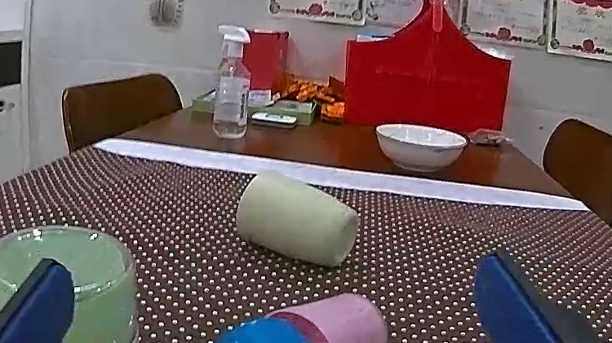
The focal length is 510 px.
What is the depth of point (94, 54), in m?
1.55
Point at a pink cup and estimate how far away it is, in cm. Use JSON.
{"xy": [345, 332], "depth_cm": 29.1}
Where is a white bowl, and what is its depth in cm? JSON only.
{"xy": [420, 147], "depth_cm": 82.4}
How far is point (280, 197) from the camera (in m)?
0.49
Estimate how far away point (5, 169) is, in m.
1.51
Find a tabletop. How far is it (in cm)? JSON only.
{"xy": [435, 267], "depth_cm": 49.3}
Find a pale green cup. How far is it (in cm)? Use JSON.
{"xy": [296, 218], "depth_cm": 47.4}
